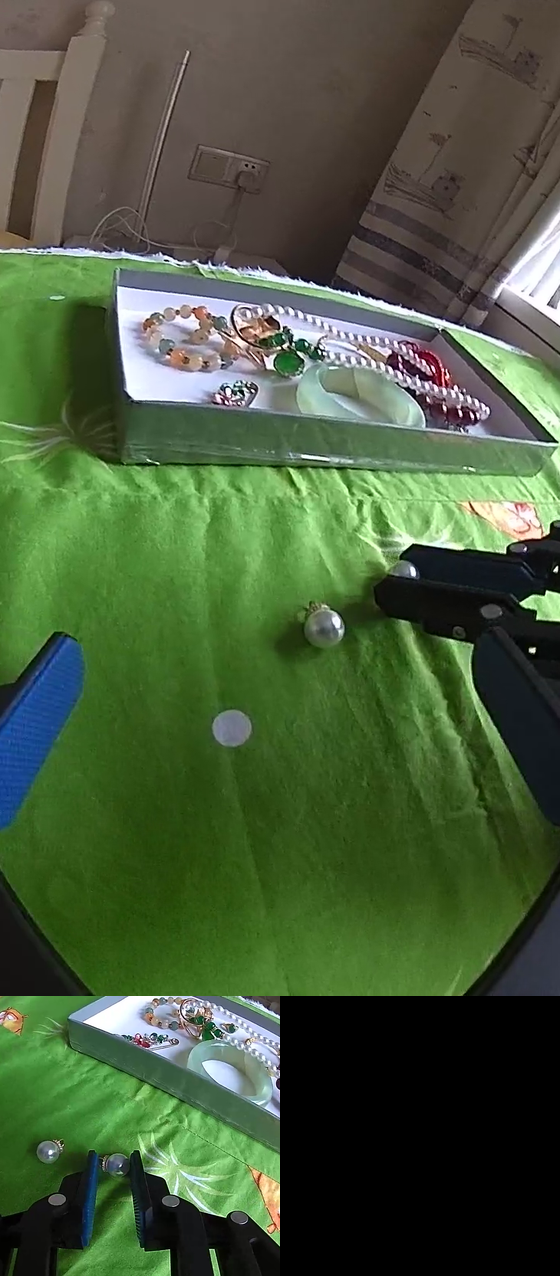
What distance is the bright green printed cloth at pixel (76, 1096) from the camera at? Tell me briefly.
Maybe 157 mm.
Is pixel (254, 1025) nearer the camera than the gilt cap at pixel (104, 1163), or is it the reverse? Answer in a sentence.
The gilt cap at pixel (104, 1163) is in front.
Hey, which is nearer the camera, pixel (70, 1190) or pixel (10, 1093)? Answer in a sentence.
Pixel (70, 1190) is the nearer one.
